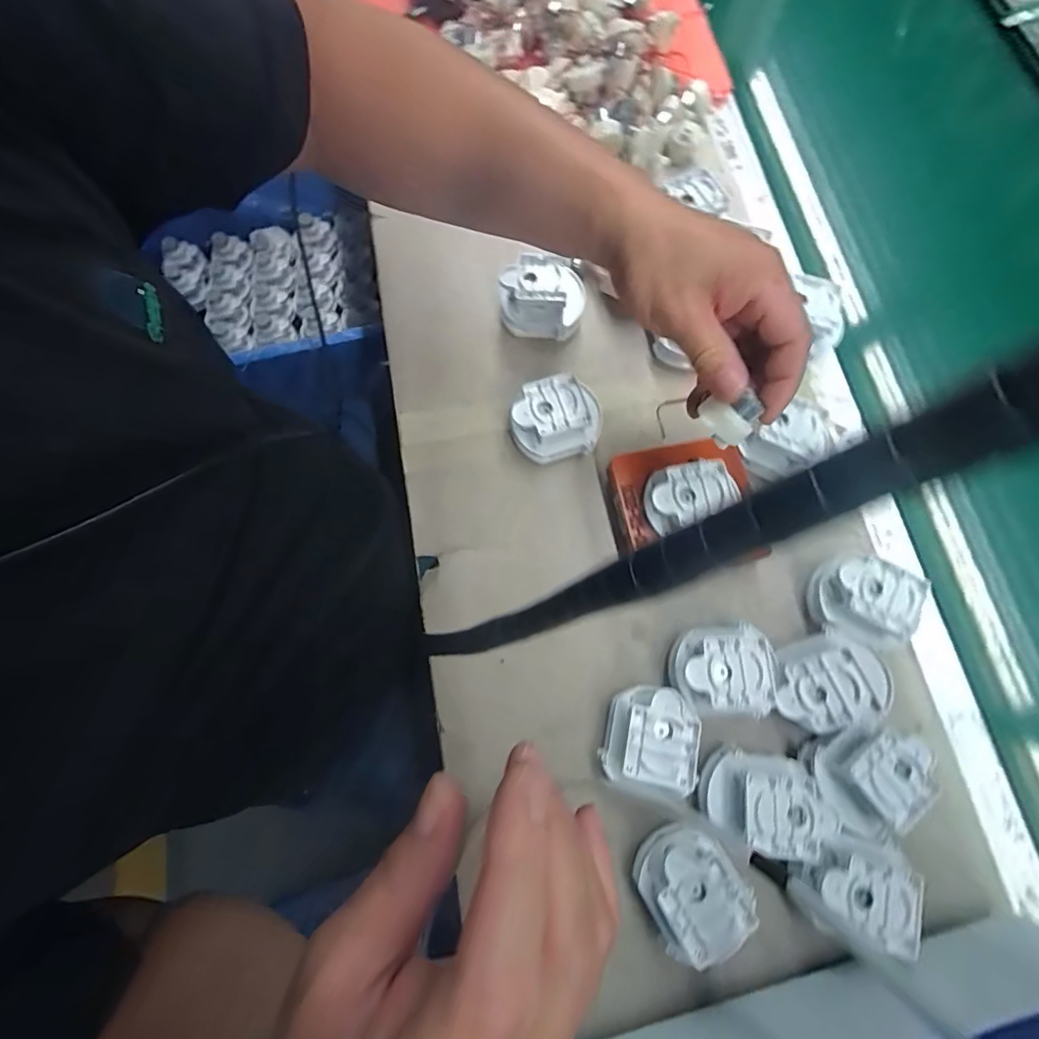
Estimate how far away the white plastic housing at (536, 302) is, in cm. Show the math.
Edge pixels: (541, 253), (541, 340)
Actual size ≈ 7.3 cm
Size in the image = 340 - 253 = 87 px
Focal length ≈ 510 px
Distance = focal length * actual size / size in the image = 510 * 7.3 / 87 = 42.8 cm
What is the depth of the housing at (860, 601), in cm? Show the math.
Edge pixels: (808, 579), (921, 617)
Actual size ≈ 8.5 cm
Size in the image = sqrt((921 - 808)^2 + (617 - 579)^2) = 119 px
Distance = focal length * actual size / size in the image = 510 * 8.5 / 119 = 36.4 cm
